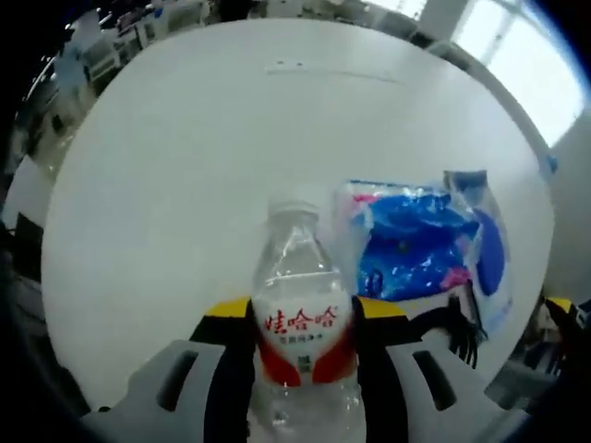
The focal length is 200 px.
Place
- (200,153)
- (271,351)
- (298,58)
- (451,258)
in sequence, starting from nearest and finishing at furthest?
1. (271,351)
2. (451,258)
3. (200,153)
4. (298,58)

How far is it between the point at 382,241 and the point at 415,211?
0.04m

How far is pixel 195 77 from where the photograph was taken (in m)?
0.23

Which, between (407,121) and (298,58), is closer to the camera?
(407,121)

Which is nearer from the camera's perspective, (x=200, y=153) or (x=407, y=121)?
(x=200, y=153)

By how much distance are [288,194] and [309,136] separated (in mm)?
73

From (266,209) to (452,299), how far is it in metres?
0.20

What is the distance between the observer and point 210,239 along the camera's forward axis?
139 mm

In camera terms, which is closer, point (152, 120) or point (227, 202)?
point (227, 202)

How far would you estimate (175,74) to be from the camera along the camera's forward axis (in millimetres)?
233

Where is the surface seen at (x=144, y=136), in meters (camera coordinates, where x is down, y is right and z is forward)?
(-0.101, -0.200, 0.170)

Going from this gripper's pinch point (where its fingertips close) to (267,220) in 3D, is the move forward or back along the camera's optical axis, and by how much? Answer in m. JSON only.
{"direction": "forward", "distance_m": 0.026}

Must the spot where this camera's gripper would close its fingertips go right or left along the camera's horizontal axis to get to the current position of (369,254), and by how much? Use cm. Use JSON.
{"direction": "right", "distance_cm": 4.9}

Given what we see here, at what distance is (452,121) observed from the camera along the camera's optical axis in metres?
0.28

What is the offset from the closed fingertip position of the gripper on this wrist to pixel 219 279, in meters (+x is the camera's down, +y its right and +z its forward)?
(-0.005, -0.059, 0.004)

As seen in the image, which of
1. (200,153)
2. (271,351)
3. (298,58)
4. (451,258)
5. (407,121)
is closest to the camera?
(271,351)

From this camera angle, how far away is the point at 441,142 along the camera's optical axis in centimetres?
23.2

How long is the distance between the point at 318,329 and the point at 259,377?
0.08m

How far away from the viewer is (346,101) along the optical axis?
0.23 meters

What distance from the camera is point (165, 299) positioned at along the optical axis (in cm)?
11.4

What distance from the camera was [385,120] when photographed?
224 millimetres

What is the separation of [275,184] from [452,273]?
0.18m

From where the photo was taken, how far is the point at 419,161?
20.3cm

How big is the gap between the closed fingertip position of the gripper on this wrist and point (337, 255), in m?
0.04

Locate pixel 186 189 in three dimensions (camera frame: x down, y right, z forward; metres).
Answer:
(-0.024, -0.104, 0.151)

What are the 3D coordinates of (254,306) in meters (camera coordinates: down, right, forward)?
(0.046, -0.025, 0.090)

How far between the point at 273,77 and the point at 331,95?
3.59 inches
